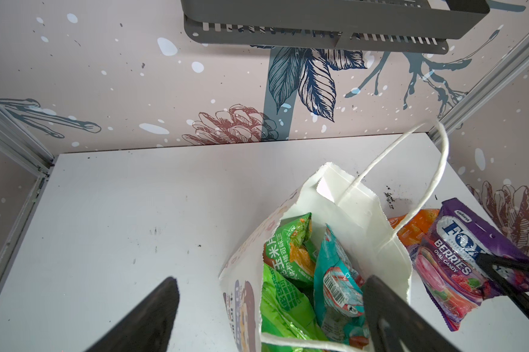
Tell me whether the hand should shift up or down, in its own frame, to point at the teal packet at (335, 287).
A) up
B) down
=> B
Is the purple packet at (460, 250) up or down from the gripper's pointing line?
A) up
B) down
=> B
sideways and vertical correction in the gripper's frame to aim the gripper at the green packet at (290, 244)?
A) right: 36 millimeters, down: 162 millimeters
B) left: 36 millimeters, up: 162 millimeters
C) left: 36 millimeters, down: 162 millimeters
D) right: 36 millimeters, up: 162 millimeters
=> A
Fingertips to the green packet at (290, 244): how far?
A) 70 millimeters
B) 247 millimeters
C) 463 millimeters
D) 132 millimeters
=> B
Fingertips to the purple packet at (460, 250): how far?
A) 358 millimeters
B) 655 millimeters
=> A
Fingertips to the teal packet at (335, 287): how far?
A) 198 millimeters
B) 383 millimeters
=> A
